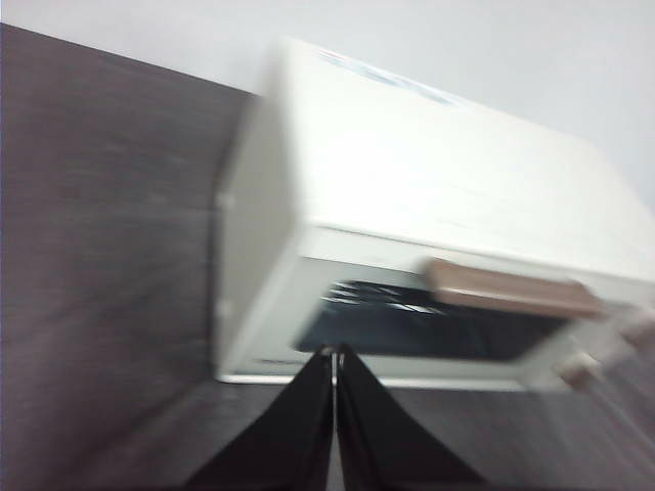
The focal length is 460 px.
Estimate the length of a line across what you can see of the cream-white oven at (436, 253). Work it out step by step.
Real span ≈ 27.6 cm
Edge pixels: (432, 386), (441, 91)
Span in pixels = √((441 - 432)² + (386 - 91)²) = 295 px
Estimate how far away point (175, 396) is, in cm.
35.4
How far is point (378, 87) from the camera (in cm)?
37.6
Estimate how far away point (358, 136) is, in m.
0.307
